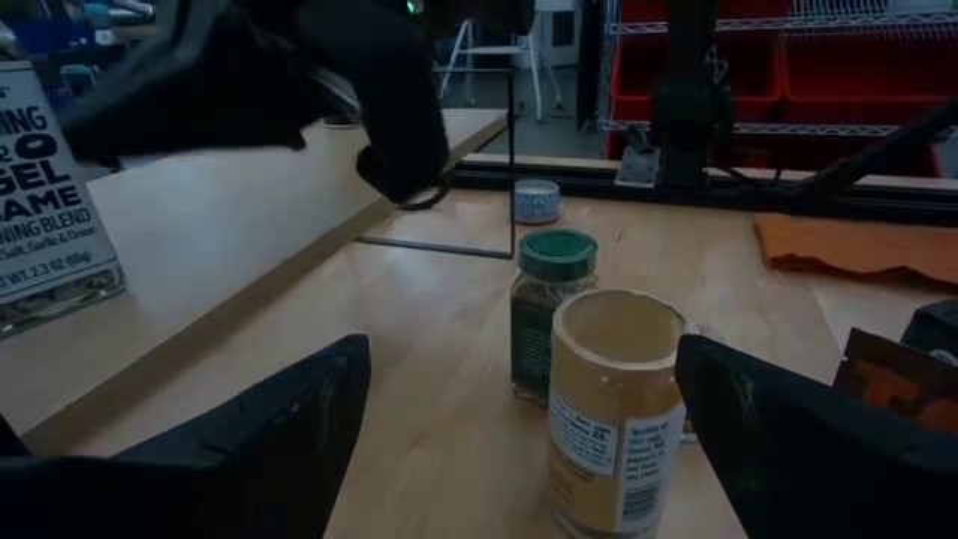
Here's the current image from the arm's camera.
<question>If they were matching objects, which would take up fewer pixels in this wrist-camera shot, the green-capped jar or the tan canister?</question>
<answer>the green-capped jar</answer>
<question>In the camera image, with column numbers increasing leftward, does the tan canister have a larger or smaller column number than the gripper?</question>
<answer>smaller</answer>
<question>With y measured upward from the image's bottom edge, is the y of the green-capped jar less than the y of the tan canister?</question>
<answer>no</answer>
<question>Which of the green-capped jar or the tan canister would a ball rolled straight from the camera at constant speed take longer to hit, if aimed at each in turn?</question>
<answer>the green-capped jar</answer>
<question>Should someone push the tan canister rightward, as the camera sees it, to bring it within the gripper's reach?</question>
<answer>no</answer>
